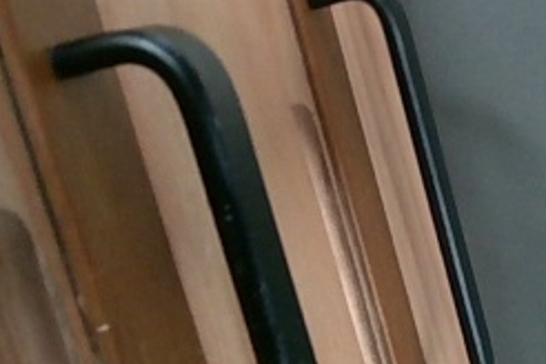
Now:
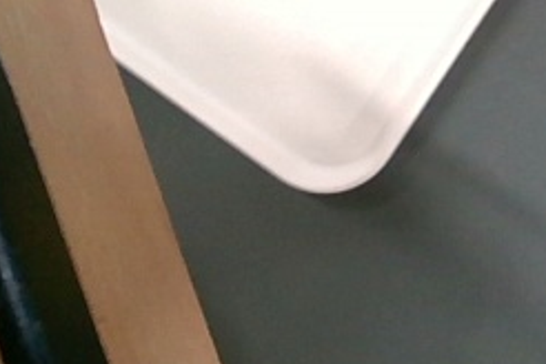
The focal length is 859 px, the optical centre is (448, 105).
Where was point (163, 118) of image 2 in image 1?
out of view
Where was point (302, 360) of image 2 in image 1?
out of view
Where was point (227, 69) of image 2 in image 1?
out of view
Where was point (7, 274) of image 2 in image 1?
on the gripper
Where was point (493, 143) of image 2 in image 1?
out of view
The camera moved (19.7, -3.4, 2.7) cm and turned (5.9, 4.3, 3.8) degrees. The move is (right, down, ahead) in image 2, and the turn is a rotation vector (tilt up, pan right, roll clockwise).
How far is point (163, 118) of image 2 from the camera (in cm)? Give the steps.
In image 1: out of view, so can't triangulate
Estimated depth ≈ 38.9 cm
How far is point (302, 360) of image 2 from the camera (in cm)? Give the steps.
In image 1: out of view, so can't triangulate
Estimated depth ≈ 39.1 cm
